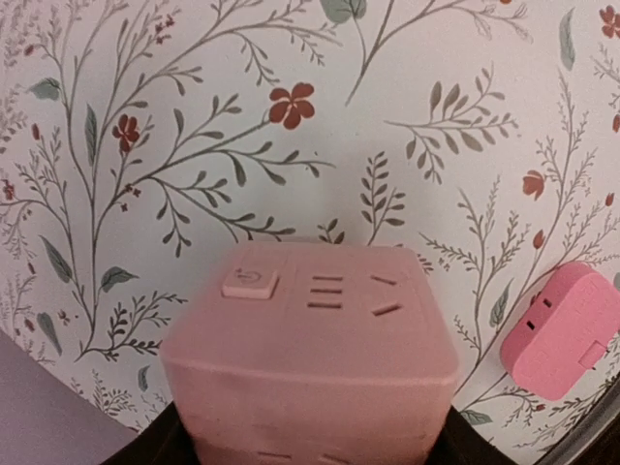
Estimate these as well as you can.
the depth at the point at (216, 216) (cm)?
13
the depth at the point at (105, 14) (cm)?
12
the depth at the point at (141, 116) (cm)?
13
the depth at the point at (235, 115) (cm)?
12
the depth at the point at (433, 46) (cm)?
11
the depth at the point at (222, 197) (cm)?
13
